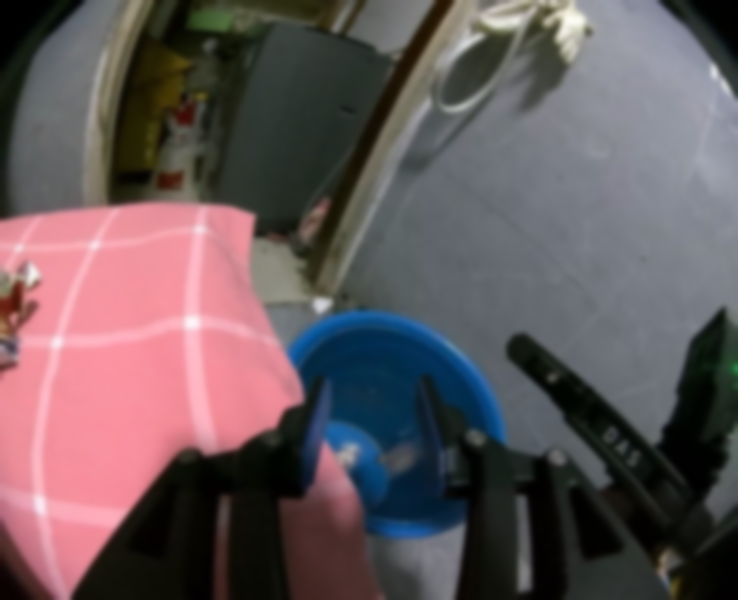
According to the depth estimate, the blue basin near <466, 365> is 0.366 metres from the camera.
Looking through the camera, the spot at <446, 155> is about 0.675 metres away.
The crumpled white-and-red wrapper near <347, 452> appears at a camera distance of 0.474 metres.
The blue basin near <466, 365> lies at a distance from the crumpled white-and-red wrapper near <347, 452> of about 0.274 metres.
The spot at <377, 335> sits 0.375 metres from the camera.
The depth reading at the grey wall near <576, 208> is 0.439 metres.
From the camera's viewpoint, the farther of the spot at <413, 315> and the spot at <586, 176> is the spot at <413, 315>.
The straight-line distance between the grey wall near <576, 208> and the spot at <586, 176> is 0.078 metres.
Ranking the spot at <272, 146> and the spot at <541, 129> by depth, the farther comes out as the spot at <272, 146>.
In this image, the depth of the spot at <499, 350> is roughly 0.625 metres.
